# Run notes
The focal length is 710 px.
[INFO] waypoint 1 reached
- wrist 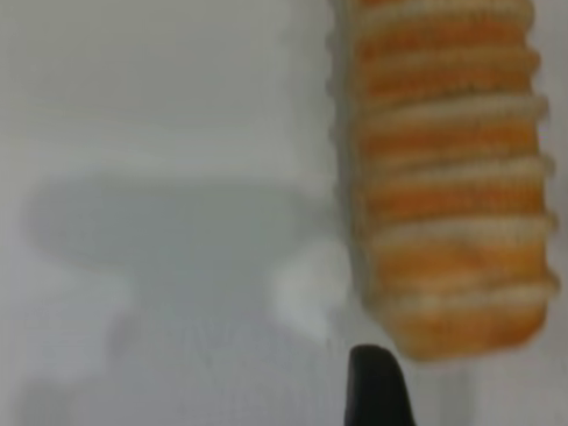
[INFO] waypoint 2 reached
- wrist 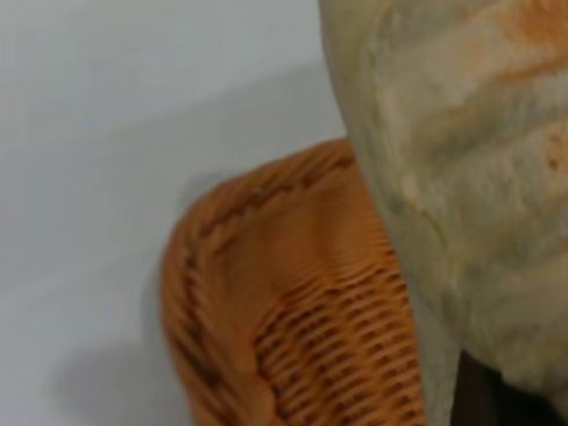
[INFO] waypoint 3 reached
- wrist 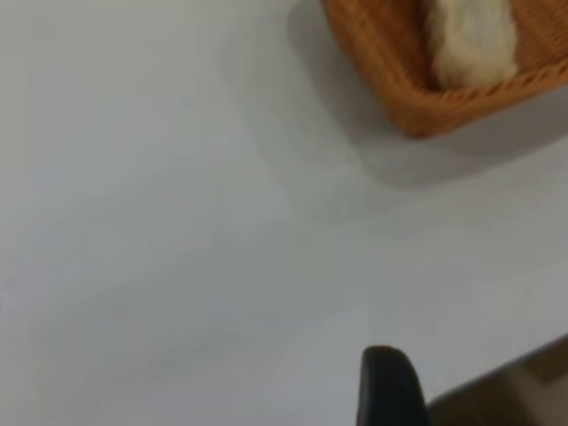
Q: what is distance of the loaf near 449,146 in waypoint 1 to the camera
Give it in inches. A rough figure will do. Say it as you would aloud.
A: Nine inches.
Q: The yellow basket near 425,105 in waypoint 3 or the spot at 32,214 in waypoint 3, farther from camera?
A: The spot at 32,214 in waypoint 3.
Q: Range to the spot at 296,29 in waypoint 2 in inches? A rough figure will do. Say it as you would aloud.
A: Thirteen inches.
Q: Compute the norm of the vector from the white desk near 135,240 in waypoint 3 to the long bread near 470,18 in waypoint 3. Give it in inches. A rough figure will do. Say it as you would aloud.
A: Eleven inches.
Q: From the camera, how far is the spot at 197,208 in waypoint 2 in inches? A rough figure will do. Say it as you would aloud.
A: Eight inches.
